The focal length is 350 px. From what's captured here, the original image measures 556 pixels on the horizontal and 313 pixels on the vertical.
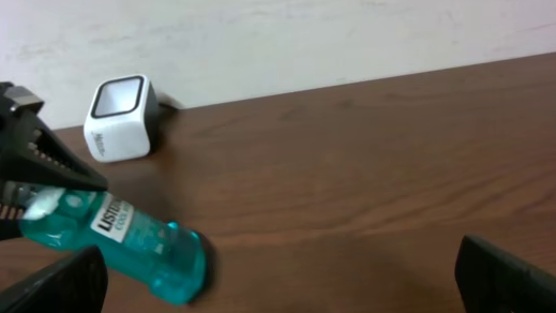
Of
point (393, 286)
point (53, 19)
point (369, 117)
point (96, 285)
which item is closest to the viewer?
point (96, 285)

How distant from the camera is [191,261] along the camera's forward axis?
27.4 centimetres

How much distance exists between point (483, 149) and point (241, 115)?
1.110 ft

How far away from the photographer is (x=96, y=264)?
9.0 centimetres

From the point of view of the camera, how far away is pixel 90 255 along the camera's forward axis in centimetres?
8.8

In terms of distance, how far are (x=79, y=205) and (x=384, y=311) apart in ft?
0.740

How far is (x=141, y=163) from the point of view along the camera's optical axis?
0.483m

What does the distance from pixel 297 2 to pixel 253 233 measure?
1.176ft

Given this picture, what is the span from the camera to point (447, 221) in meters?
0.312

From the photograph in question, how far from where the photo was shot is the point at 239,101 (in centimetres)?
60.7

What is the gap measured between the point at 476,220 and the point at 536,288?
0.895 ft

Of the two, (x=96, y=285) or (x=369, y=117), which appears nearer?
(x=96, y=285)

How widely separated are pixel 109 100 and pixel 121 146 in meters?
0.076

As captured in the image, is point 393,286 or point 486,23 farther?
point 486,23

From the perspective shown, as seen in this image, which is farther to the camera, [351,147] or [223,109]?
[223,109]

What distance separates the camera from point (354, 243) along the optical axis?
308 millimetres

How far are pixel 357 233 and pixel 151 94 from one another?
0.376m

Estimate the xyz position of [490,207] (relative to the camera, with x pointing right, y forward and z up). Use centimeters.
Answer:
(19.3, 31.8, -4.6)

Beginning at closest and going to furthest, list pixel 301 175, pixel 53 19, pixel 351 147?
pixel 301 175 < pixel 351 147 < pixel 53 19

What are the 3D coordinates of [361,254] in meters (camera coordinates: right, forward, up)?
(0.071, 0.297, -0.083)

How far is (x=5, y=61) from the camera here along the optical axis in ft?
1.855

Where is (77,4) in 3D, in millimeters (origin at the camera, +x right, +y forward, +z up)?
(-307, 518, 233)

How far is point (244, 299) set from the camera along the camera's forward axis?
0.280 metres
